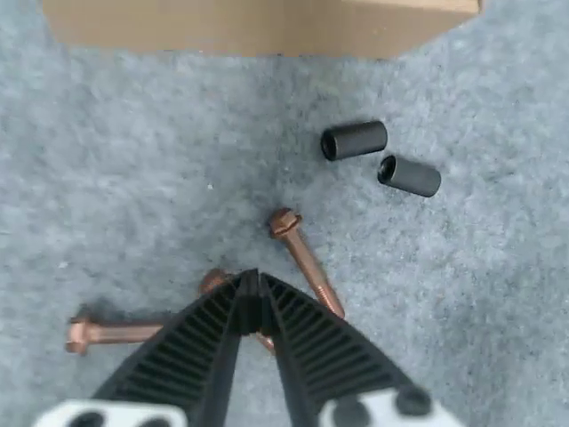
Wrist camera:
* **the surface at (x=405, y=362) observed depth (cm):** 26.1
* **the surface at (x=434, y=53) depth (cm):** 26.3
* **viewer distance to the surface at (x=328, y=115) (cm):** 23.7
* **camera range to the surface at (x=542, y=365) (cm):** 30.4
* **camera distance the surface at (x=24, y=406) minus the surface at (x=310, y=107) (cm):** -4.6
